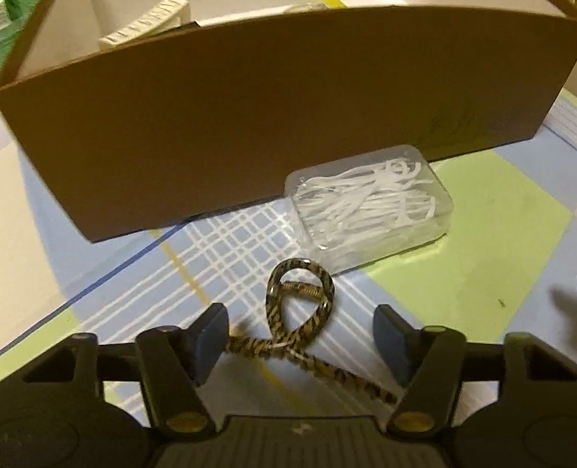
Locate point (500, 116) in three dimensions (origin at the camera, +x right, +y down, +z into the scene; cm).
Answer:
(14.5, -8.0, 22.9)

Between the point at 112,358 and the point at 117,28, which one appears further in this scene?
the point at 117,28

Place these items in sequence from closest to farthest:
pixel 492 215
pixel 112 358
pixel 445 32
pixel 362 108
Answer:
pixel 112 358, pixel 445 32, pixel 362 108, pixel 492 215

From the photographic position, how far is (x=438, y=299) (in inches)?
7.95

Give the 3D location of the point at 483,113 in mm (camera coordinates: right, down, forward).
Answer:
(127, -78, 221)

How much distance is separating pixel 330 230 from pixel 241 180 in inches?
2.25

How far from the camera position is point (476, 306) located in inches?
7.79

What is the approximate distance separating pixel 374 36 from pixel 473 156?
14.8 cm

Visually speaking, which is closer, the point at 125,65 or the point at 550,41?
the point at 125,65

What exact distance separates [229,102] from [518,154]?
0.747ft

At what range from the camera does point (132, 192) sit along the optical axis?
193mm

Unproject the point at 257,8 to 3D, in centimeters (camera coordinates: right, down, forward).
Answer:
(-3.4, -23.8, 35.8)

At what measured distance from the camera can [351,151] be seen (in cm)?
21.8

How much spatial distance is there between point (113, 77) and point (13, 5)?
12.02 inches

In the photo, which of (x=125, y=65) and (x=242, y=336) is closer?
(x=125, y=65)

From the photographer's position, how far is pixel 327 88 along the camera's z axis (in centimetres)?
17.2

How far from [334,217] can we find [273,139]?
52 millimetres

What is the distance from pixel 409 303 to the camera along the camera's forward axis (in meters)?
0.202

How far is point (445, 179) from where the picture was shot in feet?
0.808

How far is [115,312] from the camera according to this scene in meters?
0.200

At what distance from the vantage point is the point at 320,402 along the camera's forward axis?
0.175 metres

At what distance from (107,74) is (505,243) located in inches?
9.32

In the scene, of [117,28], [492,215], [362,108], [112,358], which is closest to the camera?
[112,358]
